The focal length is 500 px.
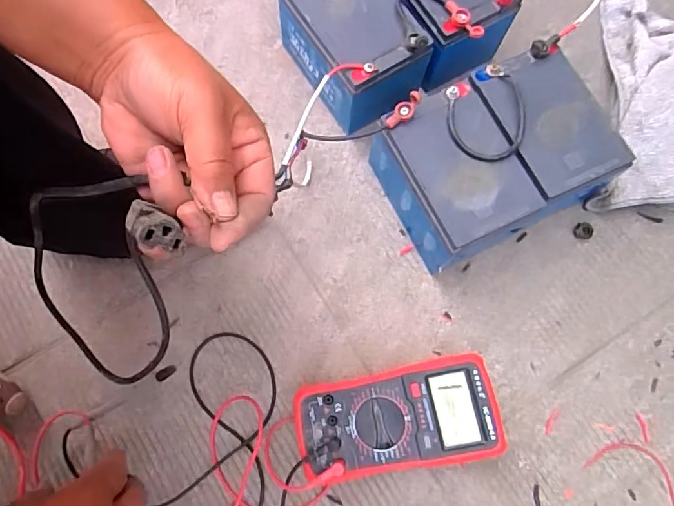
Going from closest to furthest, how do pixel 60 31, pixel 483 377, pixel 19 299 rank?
pixel 60 31, pixel 483 377, pixel 19 299

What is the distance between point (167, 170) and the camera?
0.243 metres

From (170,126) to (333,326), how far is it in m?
0.327

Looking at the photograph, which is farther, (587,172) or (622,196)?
(622,196)

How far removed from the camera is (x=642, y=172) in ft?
1.807

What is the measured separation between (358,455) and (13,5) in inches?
16.42

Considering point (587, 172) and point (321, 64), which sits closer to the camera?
point (587, 172)

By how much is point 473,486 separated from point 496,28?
0.477 metres

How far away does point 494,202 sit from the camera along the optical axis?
47.1 centimetres

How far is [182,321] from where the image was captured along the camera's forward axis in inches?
20.45

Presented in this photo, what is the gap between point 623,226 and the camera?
0.575 m

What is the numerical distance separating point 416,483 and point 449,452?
63 mm

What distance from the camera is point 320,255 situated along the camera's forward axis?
0.549 m

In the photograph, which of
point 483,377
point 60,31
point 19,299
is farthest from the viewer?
point 19,299

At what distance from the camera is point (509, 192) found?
47.4 cm

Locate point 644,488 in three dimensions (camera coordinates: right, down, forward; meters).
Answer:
(0.295, 0.228, 0.502)

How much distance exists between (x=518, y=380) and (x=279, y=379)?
0.804ft

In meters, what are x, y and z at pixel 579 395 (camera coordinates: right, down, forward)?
(0.244, 0.145, 0.522)

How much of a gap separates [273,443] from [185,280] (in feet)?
0.631

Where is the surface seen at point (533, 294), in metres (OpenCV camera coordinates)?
(0.210, 0.045, 0.551)

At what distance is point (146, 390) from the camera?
0.500 meters

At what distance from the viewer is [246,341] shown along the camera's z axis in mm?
520

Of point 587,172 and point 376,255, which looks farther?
point 376,255
